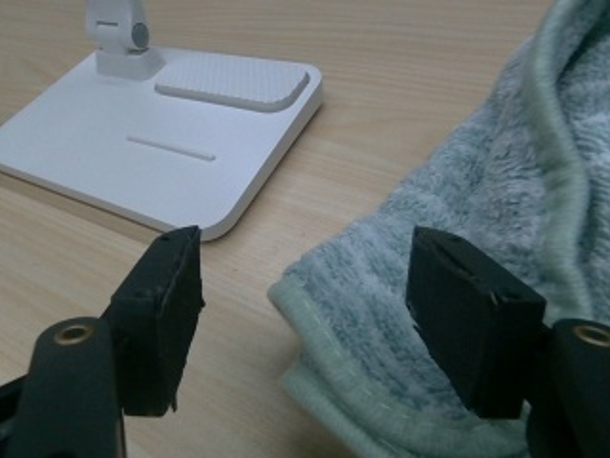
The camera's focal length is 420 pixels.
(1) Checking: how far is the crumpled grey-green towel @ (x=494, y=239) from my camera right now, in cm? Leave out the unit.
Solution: 10.6
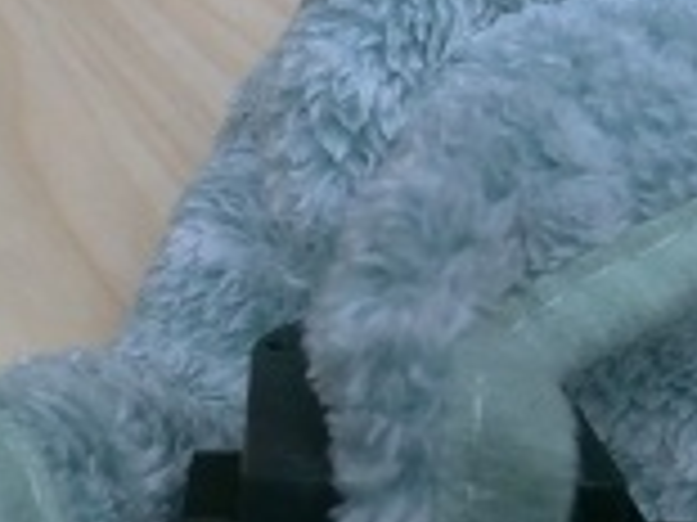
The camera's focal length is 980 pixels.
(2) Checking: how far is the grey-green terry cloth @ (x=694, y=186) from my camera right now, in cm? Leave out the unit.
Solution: 8.2
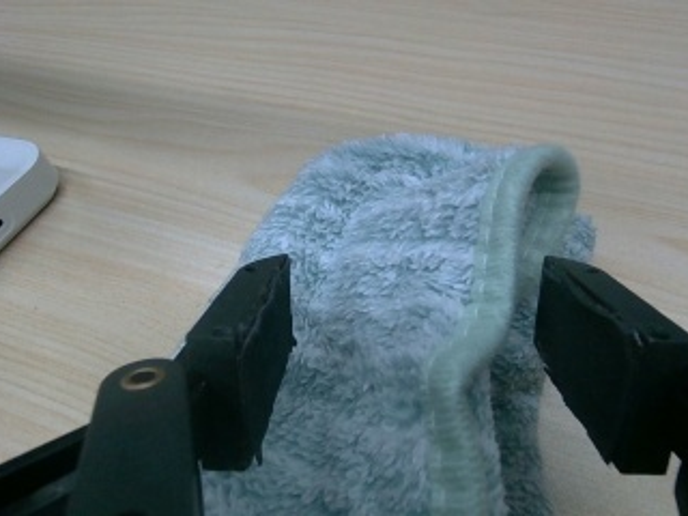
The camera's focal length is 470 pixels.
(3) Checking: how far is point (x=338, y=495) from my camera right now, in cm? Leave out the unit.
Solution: 9.1
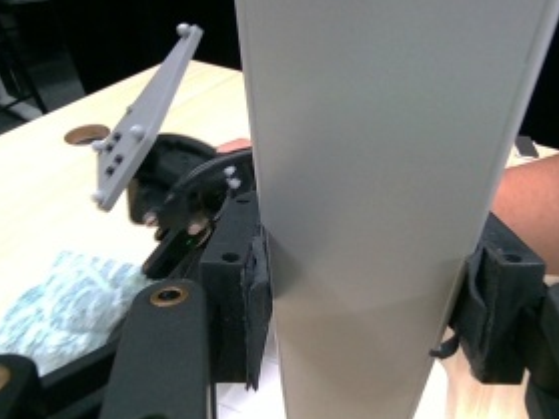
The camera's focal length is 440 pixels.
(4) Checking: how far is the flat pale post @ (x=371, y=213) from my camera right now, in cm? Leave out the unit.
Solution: 7.7
